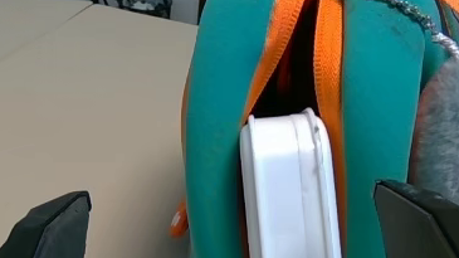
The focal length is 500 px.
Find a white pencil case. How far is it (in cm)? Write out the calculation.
Location: (296, 234)
Opposite edges: (248, 243), (338, 234)
Span in the image = √((338 - 248)² + (243 - 234)²) = 90 px
Real span ≈ 2.8 cm
Distance = focal length × real span / span in the image = 500 × 2.8 / 90 = 15.6 cm
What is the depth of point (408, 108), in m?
0.151
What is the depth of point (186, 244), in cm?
39.5
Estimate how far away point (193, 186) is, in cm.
17.7
